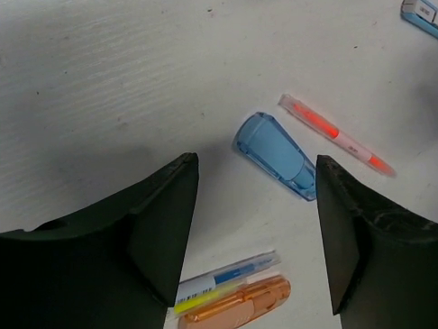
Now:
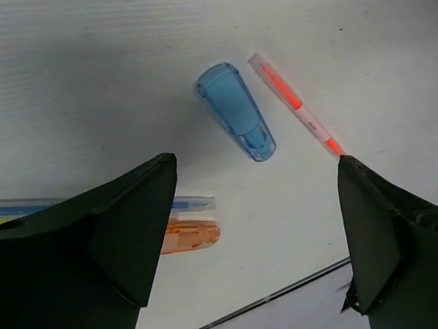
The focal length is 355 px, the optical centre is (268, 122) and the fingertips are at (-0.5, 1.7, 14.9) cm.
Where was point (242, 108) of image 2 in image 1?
[286, 153]
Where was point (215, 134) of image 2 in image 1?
[264, 186]
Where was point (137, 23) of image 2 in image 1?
[166, 100]
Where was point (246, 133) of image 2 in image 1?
[295, 177]
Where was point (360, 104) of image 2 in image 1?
[391, 113]
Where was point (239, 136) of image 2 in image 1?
[288, 181]
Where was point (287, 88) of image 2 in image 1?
[321, 120]
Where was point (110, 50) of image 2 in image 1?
[147, 134]
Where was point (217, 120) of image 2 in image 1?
[264, 171]
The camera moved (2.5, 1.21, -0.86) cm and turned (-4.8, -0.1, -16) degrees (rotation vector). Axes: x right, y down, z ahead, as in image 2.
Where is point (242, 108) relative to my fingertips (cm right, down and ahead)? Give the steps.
Same point in image 1: (286, 153)
Lens distortion: small
Without the rotation = (286, 153) rotated by (4.8, 0.1, 16) degrees = (281, 127)
Disparity in x = 281 - 242 = 39 px
Pixels from centre = 281 - 268 = 13 px
Depth = (focal length · move right - pixels from centre · move ahead) / disparity = (355 · 2.5 - 13 · (-0.86)) / 39 = (887.5 - (-11.18)) / 39 = 898.68 / 39 = 23.0 cm
Right of the camera = (x - centre x) · depth / focal length = (242 - 268) · 23.0 / 355 = -1.7 cm
Down from the camera = (y - centre y) · depth / focal length = (108 - 122) · 23.0 / 355 = -0.9 cm
Offset = (right, down, depth) - fingertips = (-1.7, -0.9, 23.0) - (-0.5, 1.7, 14.9) = (-1.2, -2.6, 8.1) cm
Between the fingers? no
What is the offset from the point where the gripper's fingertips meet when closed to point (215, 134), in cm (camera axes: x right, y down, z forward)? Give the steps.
Same point in image 1: (264, 186)
Lens distortion: small
Without the rotation = (264, 186) rotated by (4.8, 0.1, 16) degrees = (251, 153)
Disparity in x = 251 - 215 = 36 px
Pixels from centre = 251 - 268 = -17 px
Depth = (focal length · move right - pixels from centre · move ahead) / disparity = (355 · 2.5 - (-17) · (-0.86)) / 36 = (887.5 - 14.62) / 36 = 872.88 / 36 = 24.2 cm
Right of the camera = (x - centre x) · depth / focal length = (215 - 268) · 24.2 / 355 = -3.6 cm
Down from the camera = (y - centre y) · depth / focal length = (134 - 122) · 24.2 / 355 = 0.8 cm
Offset = (right, down, depth) - fingertips = (-3.6, 0.8, 24.2) - (-0.5, 1.7, 14.9) = (-3.1, -0.9, 9.3) cm
Between the fingers? no
